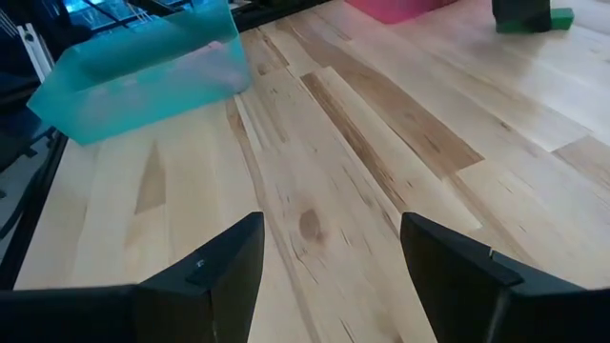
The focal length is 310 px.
Looking at this photo, what's the depth of the spot at (431,263) (centimeters)? 8.6
Estimate the camera's range to the spot at (506,84). (in centimeters) 31.2
For my depth test, please say which of the spot at (285,133) and the spot at (343,325) is the farther object. spot at (285,133)
The spot at (418,239) closer than the spot at (536,91)? Answer yes or no. yes
How far into the scene is the spot at (285,327), counting from the camera (centimeters)? 19.4
